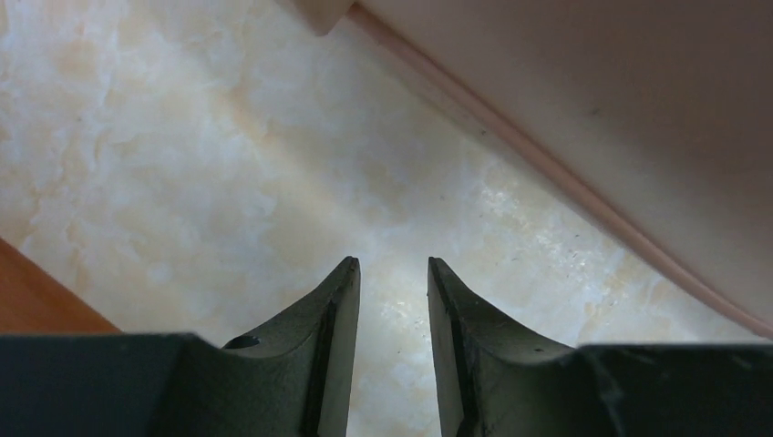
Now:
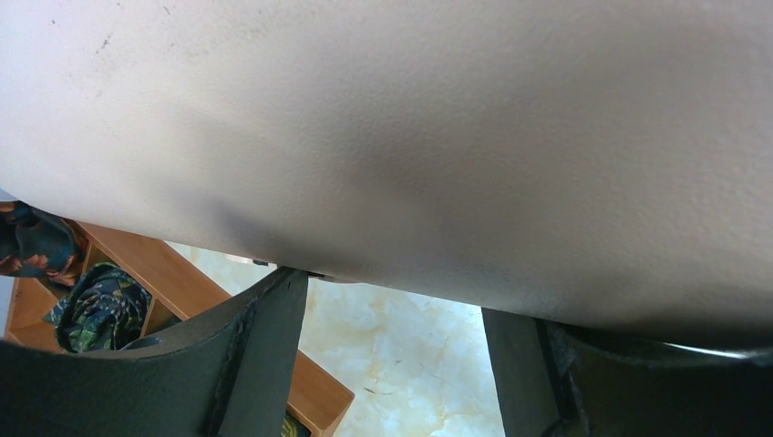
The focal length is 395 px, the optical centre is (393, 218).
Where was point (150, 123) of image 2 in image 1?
out of view
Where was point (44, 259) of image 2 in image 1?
out of view
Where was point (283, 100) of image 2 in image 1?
out of view
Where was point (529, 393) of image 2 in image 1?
on the gripper
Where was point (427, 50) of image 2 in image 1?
out of view
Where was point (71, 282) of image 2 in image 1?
out of view
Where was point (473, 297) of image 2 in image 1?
moved
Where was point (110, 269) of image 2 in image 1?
out of view
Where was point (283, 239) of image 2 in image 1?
moved
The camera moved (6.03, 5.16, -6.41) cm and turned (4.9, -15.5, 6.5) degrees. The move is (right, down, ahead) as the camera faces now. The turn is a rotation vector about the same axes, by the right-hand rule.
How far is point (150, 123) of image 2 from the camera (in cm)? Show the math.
Match in image 1: out of view, so can't triangulate
Depth by eye ≈ 8.0 cm
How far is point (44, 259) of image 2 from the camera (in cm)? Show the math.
Match in image 1: out of view, so can't triangulate
Depth by eye ≈ 32.2 cm
